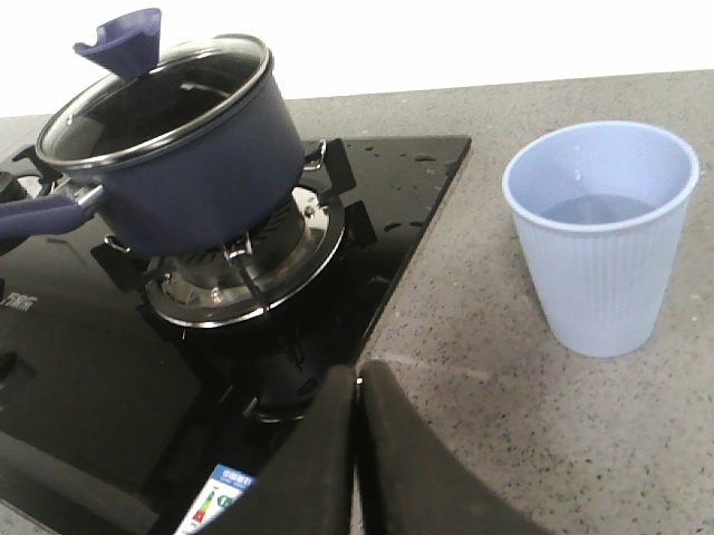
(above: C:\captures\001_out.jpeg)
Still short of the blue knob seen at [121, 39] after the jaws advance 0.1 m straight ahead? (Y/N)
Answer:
Y
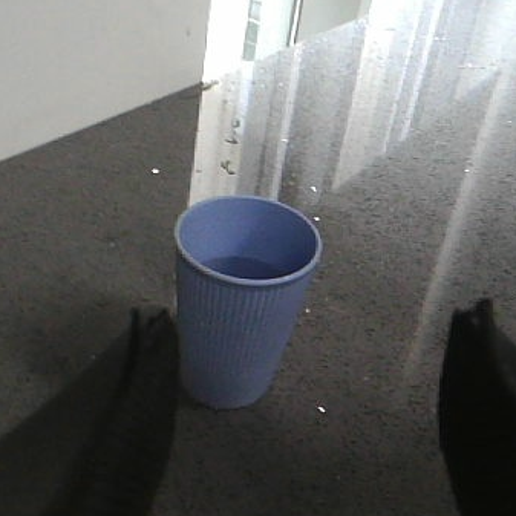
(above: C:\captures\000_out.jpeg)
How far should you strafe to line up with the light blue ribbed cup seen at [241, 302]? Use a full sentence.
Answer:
In the left-right direction, the light blue ribbed cup seen at [241, 302] is displaced from the claw by 0.04 m left.
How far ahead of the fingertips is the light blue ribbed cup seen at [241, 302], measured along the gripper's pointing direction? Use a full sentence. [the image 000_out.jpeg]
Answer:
Looking down the gripper's axis, the fingertips are behind the light blue ribbed cup seen at [241, 302] by 0.24 m.
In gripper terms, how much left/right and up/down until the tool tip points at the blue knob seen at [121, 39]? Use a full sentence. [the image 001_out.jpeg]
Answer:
Getting the TCP in line with the blue knob seen at [121, 39] takes 0.15 m left and 0.08 m up.
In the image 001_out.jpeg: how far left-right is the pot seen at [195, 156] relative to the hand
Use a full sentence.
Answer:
The arm's lateral step to align the jaws with the pot seen at [195, 156] is 0.10 m left.
